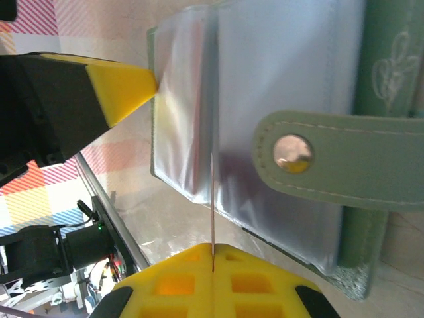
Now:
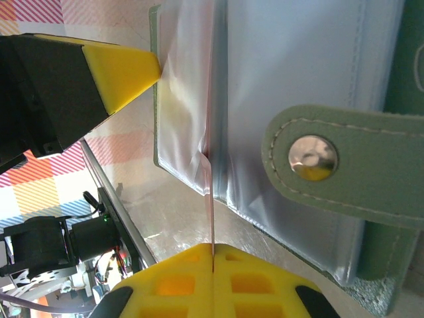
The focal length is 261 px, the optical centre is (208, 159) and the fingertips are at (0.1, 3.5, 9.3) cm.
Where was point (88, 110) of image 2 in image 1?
[90, 124]
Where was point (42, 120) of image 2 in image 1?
[43, 131]
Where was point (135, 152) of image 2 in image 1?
[129, 161]
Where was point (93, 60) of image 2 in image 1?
[96, 78]
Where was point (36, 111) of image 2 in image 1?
[41, 124]
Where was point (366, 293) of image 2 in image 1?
[346, 280]
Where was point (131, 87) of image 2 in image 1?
[130, 102]
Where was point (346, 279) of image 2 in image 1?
[328, 269]
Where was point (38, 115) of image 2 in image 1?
[42, 128]
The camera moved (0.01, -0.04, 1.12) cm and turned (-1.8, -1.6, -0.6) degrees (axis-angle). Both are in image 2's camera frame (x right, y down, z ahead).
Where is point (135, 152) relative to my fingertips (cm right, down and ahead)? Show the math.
Same point in image 1: (129, 161)
Lens distortion: small
With the camera's turn undone = (129, 161) rotated by (1.8, 1.6, 0.6) degrees = (137, 152)
Shift in x = 137 - 135 = 2 px, too small to triangulate
Depth by eye ~ 26.9 cm
Right of the camera = (x - centre x) * depth / focal length = (135 - 208) * 26.9 / 261 = -7.5 cm
Down from the camera = (y - centre y) * depth / focal length = (152 - 159) * 26.9 / 261 = -0.7 cm
From the fingertips = (right, down, depth) - fingertips = (-7.5, -0.7, 26.9) - (0.1, 3.5, 9.3) = (-7.6, -4.2, 17.6) cm
Would closing now pinch that exact spot? no
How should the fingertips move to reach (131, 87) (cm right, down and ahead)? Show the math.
Same point in image 1: (130, 102)
Lens distortion: small
With the camera's turn undone = (130, 102) rotated by (1.8, 1.6, 0.6) degrees = (138, 93)
Shift in x = 138 - 131 = 7 px, too small to triangulate
Depth by eye ~ 14.2 cm
Right of the camera = (x - centre x) * depth / focal length = (131 - 208) * 14.2 / 261 = -4.2 cm
Down from the camera = (y - centre y) * depth / focal length = (87 - 159) * 14.2 / 261 = -3.9 cm
From the fingertips = (right, down, depth) - fingertips = (-4.2, -3.9, 14.2) - (0.1, 3.5, 9.3) = (-4.3, -7.4, 4.9) cm
Would closing now pinch that exact spot? no
